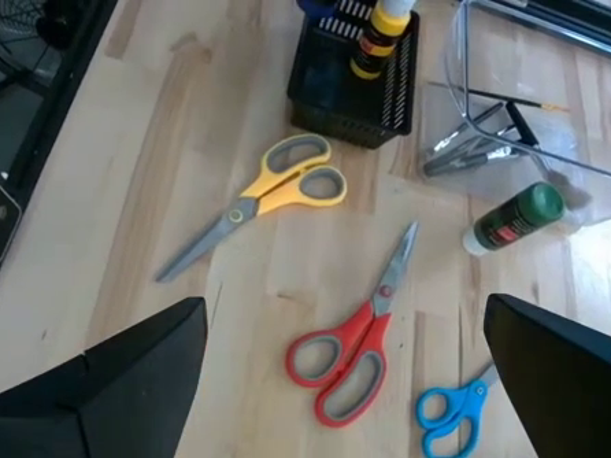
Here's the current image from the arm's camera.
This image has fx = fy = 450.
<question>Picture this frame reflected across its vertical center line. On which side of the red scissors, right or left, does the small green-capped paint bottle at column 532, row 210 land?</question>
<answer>Left.</answer>
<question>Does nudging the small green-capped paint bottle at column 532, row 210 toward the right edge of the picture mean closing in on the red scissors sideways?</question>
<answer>No.</answer>
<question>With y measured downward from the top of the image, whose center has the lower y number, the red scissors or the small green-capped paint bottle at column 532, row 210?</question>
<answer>The small green-capped paint bottle.</answer>
